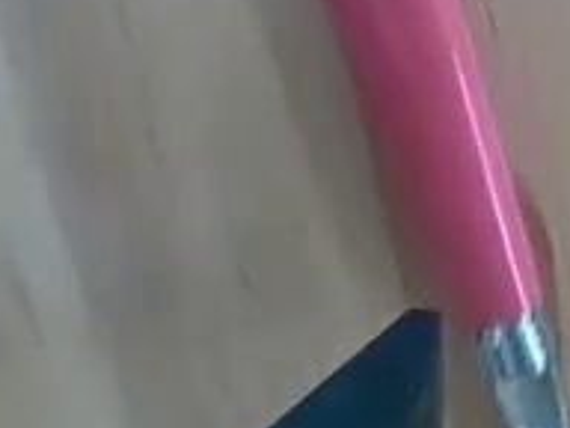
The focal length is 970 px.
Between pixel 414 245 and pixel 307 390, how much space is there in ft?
0.09

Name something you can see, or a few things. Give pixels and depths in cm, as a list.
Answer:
- red handle (390, 22): 12.5 cm

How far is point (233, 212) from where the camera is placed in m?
0.14

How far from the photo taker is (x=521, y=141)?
13.6 cm

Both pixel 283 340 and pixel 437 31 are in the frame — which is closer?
pixel 437 31

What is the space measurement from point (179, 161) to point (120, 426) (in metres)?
0.04

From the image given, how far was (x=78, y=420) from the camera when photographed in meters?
0.15

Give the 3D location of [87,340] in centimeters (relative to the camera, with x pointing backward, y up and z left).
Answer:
(-14.9, -1.8, 2.8)

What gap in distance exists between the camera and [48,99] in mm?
139

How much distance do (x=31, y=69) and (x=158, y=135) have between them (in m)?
0.02

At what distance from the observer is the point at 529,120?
13.5 cm

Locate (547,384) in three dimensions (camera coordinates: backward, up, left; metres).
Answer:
(-0.141, -0.026, -0.039)

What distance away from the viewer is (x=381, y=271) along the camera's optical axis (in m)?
0.14

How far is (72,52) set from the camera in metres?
0.14

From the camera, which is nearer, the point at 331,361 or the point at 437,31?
the point at 437,31

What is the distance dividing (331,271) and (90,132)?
3.9cm

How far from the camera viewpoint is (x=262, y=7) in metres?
0.13
